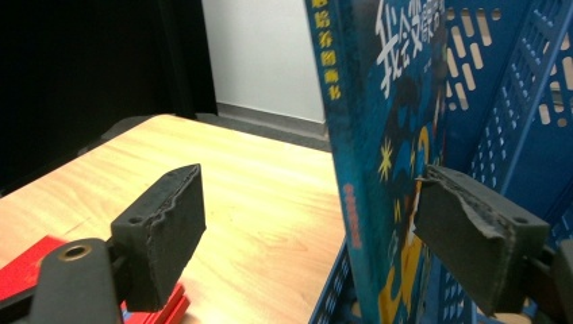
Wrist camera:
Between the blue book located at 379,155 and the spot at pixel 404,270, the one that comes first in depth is the blue book located at 379,155.
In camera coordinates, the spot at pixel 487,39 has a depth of 24 centimeters.
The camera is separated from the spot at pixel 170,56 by 142 centimeters.
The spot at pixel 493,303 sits 7 centimeters from the camera.
